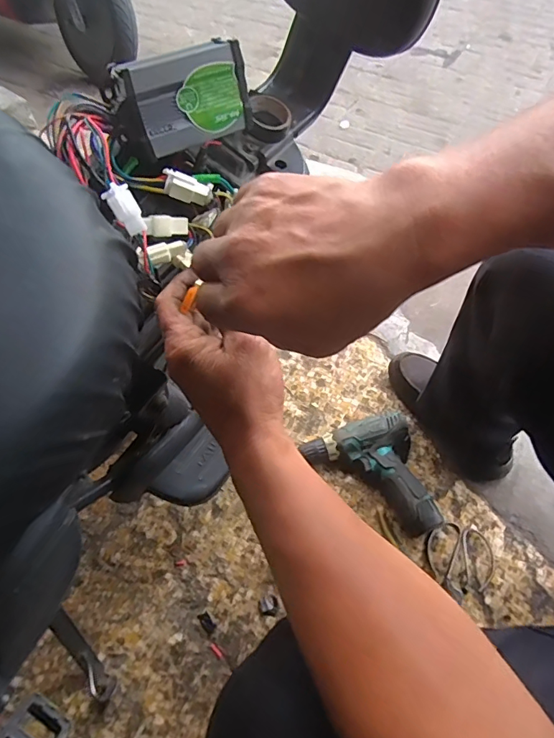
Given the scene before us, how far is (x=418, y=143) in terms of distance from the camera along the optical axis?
147.9 cm

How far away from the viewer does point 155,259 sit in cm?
34.6

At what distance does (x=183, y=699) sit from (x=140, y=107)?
68.8cm

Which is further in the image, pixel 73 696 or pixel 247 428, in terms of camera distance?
pixel 73 696

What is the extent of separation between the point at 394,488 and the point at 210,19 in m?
2.189

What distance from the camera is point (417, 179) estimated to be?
0.664 feet

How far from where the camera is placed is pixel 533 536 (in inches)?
28.36

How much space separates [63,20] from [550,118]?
1.999m

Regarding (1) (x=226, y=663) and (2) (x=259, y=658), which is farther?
(1) (x=226, y=663)

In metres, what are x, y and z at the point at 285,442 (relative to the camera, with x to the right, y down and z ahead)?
(0.006, 0.046, 0.302)

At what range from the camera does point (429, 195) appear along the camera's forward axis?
198mm

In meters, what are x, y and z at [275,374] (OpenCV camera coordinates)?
(-0.001, 0.003, 0.310)

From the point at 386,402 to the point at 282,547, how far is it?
607mm

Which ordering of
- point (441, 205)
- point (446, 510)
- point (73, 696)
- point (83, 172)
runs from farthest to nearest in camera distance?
point (446, 510) > point (73, 696) > point (83, 172) > point (441, 205)

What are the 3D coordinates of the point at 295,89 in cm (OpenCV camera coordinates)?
(1.9, -29.3, 46.9)

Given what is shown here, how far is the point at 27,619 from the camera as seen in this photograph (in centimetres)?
48.2

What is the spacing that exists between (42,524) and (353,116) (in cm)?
157.0

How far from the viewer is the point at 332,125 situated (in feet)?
5.049

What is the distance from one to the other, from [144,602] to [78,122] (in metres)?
0.627

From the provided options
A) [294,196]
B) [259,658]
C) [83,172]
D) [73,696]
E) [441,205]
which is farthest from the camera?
[73,696]

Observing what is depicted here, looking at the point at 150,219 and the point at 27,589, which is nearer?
the point at 150,219

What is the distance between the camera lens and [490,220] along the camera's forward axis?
0.197 meters

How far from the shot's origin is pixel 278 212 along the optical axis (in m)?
0.218
